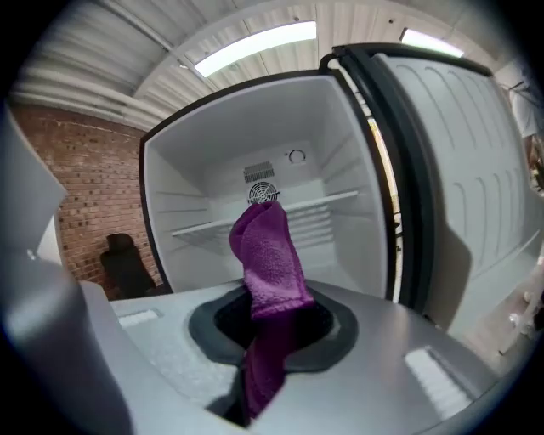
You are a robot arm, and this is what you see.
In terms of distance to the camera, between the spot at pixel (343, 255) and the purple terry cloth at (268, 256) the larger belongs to the spot at pixel (343, 255).
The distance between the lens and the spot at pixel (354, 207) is 19.1 centimeters.
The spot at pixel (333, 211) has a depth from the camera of 29.6 centimeters.
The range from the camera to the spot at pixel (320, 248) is 33.2 centimeters.
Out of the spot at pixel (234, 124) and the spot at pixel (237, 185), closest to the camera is the spot at pixel (234, 124).
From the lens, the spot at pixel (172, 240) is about 22.1 centimeters away.
